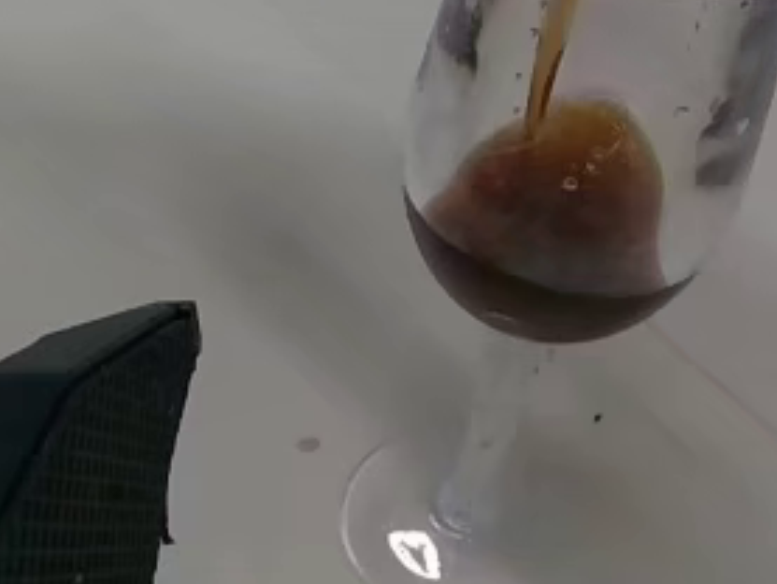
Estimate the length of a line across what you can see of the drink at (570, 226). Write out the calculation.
True size: about 4.7 cm
Opposite edges: (441, 283), (662, 186)
Apparent size = sqrt((662 - 441)^2 + (283 - 186)^2) = 241 px
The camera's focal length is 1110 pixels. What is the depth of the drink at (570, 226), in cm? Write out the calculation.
Depth = focal length * true size / apparent size = 1110 * 4.7 / 241 = 21.6 cm
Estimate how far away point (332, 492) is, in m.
0.29
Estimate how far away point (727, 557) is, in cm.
29.9
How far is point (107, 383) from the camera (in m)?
0.08
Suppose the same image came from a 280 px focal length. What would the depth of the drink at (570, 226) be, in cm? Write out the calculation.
Depth = focal length * true size / apparent size = 280 * 4.7 / 241 = 5.5 cm
